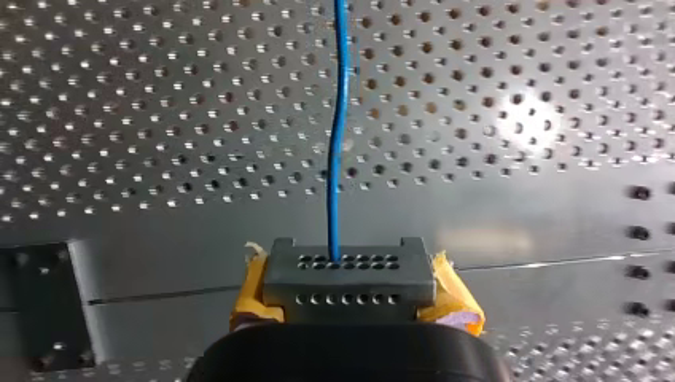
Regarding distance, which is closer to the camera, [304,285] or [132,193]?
[304,285]

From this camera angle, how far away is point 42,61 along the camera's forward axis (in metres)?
0.325

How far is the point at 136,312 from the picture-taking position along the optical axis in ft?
1.191

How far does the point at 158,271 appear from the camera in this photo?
1.170ft

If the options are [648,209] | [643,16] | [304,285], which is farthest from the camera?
[648,209]

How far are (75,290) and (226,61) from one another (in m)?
0.201

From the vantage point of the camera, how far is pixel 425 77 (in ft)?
1.096

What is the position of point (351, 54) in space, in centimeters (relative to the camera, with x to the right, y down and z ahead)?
(0.8, -10.2, 32.7)

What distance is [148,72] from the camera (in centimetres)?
32.8

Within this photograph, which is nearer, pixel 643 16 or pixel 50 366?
pixel 643 16

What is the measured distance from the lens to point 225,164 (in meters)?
0.341

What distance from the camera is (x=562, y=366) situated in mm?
375

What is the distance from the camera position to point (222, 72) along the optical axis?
0.330m

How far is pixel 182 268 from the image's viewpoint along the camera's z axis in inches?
14.03

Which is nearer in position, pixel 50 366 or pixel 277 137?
pixel 277 137

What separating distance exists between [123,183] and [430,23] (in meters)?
0.241

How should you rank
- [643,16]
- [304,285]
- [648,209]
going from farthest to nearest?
1. [648,209]
2. [643,16]
3. [304,285]

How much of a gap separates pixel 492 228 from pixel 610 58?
0.462 ft

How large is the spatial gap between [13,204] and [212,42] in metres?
0.186

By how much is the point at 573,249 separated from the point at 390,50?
7.80 inches

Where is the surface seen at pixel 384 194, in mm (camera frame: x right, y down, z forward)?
(33, -7, 347)

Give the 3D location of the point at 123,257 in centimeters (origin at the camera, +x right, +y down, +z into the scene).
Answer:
(-15.9, 3.9, 35.4)

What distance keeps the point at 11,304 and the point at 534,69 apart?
1.367ft
